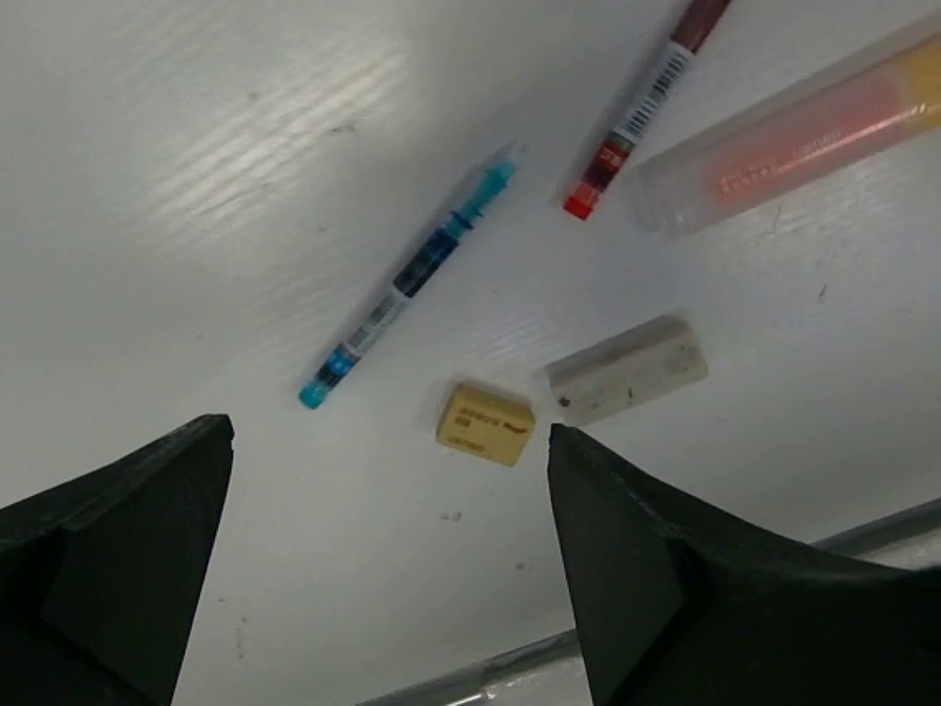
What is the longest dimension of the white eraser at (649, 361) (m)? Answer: It measures roughly 0.053m.
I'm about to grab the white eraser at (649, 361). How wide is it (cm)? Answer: 2.6cm
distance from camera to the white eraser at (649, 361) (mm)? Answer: It's roughly 233mm from the lens.
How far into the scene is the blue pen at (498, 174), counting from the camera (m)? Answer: I'd estimate 0.213m.
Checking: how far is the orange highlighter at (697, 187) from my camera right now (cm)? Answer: Roughly 21.2cm.
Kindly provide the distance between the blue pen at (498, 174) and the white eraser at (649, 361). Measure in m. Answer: roughly 0.086m
